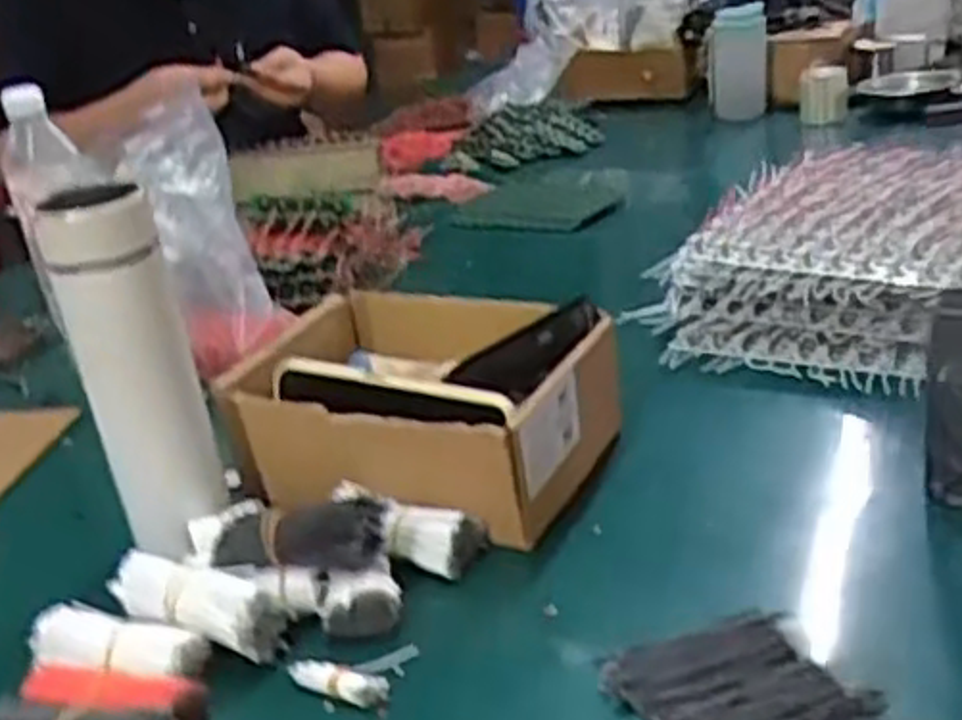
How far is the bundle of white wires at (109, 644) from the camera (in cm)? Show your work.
Endpoints: (31, 631), (211, 650)
Physical size ~ 9.5 cm
Size in pixels = sqrt((211 - 31)**2 + (650 - 631)**2) = 181 px
Focal length ~ 1140 px
Distance = focal length * physical size / size in pixels = 1140 * 9.5 / 181 = 59.8 cm
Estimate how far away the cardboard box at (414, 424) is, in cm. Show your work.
Endpoints: (209, 391), (621, 417)
Physical size ~ 27.1 cm
Size in pixels = sqrt((621 - 209)**2 + (417 - 391)**2) = 413 px
Distance = focal length * physical size / size in pixels = 1140 * 27.1 / 413 = 74.8 cm
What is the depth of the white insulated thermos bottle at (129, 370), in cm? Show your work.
Endpoints: (75, 187), (187, 555)
Physical size ~ 22.6 cm
Size in pixels = sqrt((187 - 75)**2 + (555 - 187)**2) = 385 px
Distance = focal length * physical size / size in pixels = 1140 * 22.6 / 385 = 66.9 cm
